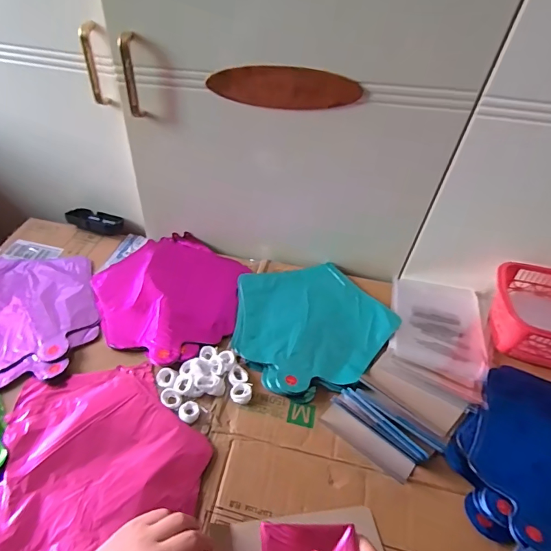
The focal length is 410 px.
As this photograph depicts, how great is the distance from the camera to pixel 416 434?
482 millimetres

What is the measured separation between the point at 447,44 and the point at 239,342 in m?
0.530

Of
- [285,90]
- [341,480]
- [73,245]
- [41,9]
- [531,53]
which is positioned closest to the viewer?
[341,480]

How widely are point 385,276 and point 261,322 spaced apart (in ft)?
0.834

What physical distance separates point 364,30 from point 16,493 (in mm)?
789

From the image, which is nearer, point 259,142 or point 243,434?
point 243,434

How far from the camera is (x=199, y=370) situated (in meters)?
0.529

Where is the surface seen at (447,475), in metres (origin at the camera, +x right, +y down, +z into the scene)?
(0.193, 0.235, 0.479)

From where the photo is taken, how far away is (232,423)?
49.2 centimetres

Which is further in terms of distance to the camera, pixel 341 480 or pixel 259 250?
pixel 259 250

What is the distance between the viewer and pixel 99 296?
2.051 ft

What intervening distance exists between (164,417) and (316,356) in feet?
0.736

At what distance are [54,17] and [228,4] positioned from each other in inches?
57.73

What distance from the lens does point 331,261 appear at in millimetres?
738

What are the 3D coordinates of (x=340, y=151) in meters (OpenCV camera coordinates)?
(0.092, -0.189, 0.685)

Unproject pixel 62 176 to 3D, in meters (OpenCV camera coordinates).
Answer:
(-0.675, -0.301, 1.219)

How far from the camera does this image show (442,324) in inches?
25.32

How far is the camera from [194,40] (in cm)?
61.3

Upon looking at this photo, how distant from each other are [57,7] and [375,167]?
165.9 cm

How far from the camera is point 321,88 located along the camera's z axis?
1.798 feet

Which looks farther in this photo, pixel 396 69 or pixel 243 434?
pixel 396 69

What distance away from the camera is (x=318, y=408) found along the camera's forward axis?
523 millimetres

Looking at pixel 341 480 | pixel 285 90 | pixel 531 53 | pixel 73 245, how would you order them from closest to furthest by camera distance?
pixel 341 480 < pixel 285 90 < pixel 531 53 < pixel 73 245
